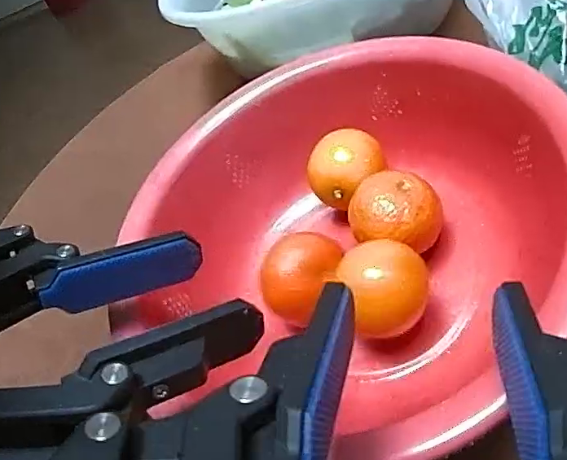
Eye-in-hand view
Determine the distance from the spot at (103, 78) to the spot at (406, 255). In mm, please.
Around 1962 millimeters, point to point.
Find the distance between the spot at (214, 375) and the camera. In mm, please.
185 millimeters.
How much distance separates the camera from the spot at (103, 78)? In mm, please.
Roughly 1870 millimeters from the viewpoint.
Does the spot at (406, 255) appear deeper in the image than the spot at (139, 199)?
no
